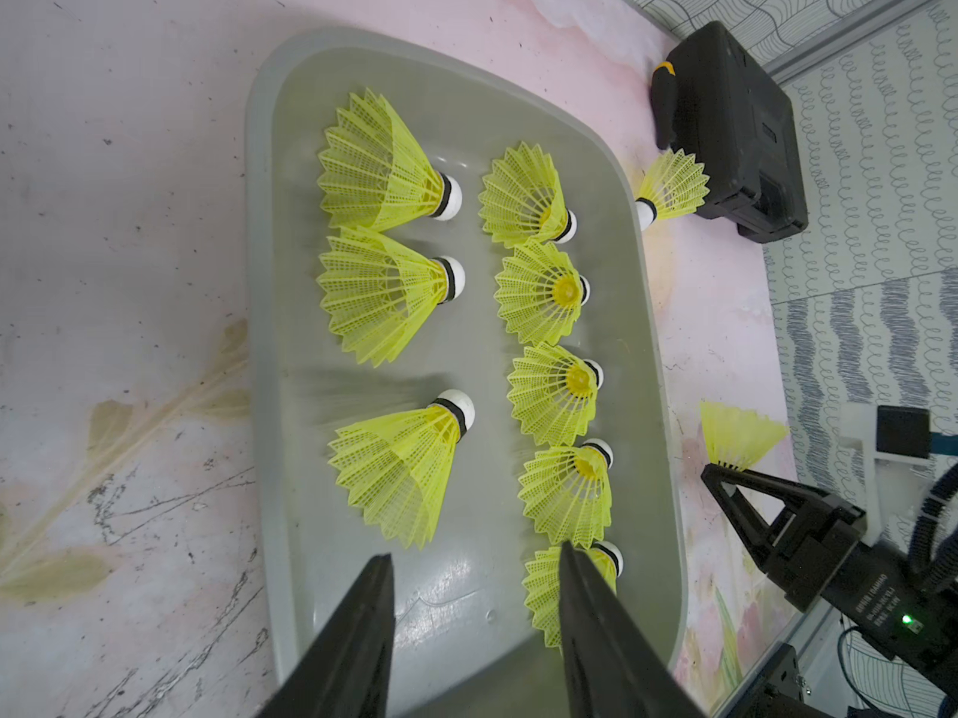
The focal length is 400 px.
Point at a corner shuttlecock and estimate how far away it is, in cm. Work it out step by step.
Position in the image: (524, 213)
Endpoints: (482, 217), (560, 185)
Apparent size = √((560 - 482)² + (217 - 185)²) = 84 px
True size ≈ 5.7 cm
Depth = focal length × true size / apparent size = 400 × 5.7 / 84 = 27.1 cm
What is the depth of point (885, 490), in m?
0.28
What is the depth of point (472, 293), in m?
0.27
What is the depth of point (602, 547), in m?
0.30
